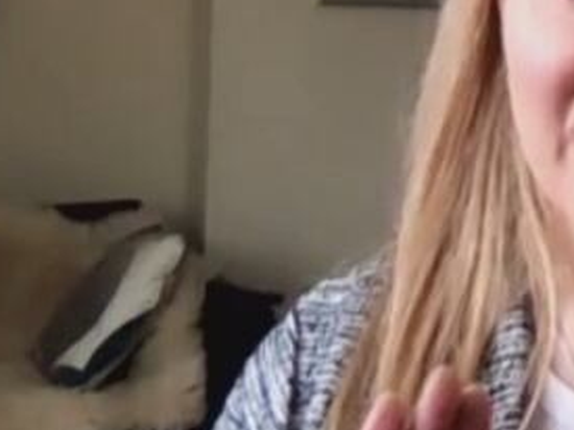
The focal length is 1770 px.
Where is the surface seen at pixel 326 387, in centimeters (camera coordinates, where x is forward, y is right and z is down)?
(109, 2, 10)

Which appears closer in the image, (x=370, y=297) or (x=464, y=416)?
(x=464, y=416)

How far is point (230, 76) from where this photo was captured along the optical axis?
3823 mm

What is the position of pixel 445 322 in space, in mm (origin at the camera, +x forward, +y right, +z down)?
(1100, 98, 67)

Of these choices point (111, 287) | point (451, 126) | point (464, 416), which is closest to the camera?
point (464, 416)

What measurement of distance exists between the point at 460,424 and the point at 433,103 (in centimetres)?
45

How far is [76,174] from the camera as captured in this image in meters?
3.94

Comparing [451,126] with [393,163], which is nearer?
[451,126]

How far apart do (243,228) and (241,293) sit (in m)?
0.40

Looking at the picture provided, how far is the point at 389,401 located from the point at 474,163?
17.5 inches

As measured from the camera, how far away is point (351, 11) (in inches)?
154

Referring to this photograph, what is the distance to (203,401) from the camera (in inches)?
126

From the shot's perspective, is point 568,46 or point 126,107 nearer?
point 568,46

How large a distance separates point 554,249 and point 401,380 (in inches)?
4.9

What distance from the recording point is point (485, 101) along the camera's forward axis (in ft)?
3.65

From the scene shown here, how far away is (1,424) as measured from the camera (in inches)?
120

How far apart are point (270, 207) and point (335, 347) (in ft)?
9.10

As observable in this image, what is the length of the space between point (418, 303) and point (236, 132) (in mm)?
2746

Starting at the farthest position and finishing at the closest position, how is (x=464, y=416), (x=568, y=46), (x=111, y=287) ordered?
(x=111, y=287)
(x=568, y=46)
(x=464, y=416)

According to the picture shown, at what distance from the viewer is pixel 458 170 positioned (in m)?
1.13

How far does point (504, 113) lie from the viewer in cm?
111

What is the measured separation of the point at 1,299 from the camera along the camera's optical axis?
362 centimetres

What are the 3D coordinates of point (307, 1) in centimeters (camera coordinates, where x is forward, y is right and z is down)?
(386, 4, -46)
